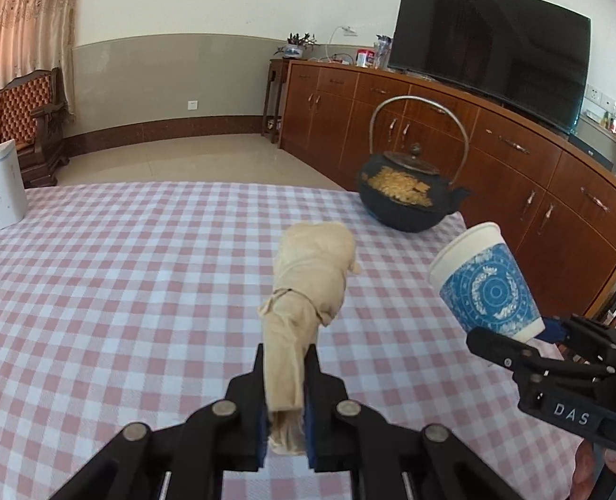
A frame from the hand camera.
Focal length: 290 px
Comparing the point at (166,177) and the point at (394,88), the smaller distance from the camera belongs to the point at (394,88).
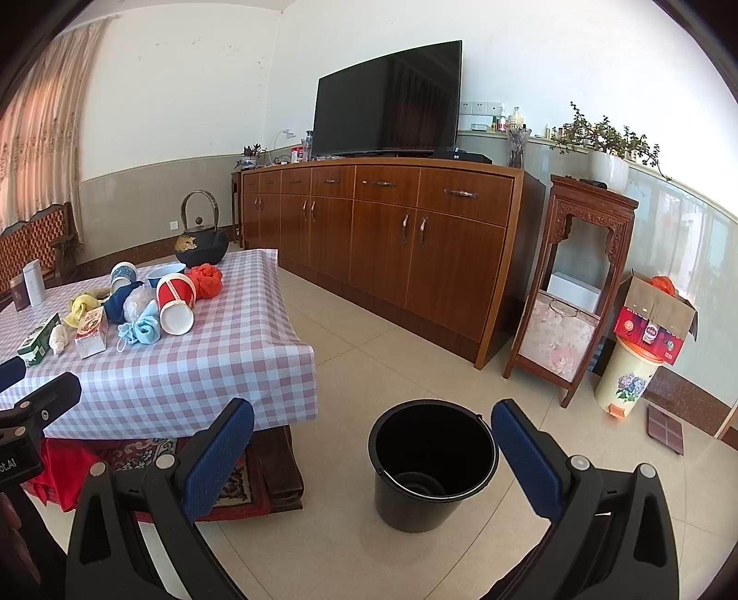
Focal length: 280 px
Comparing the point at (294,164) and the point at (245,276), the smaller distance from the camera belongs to the point at (245,276).
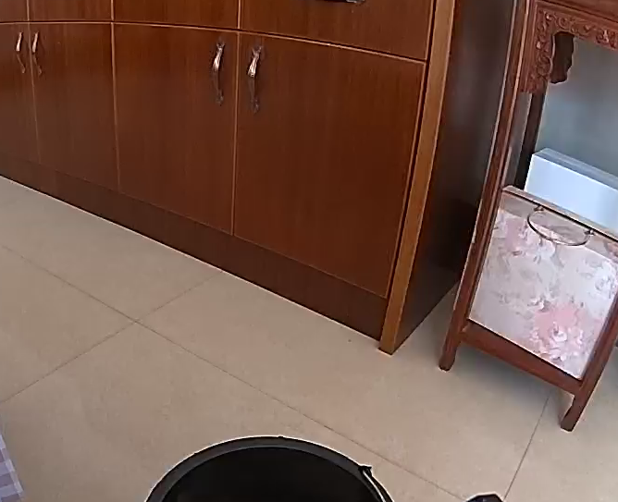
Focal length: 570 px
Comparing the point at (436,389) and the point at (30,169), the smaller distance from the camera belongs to the point at (436,389).
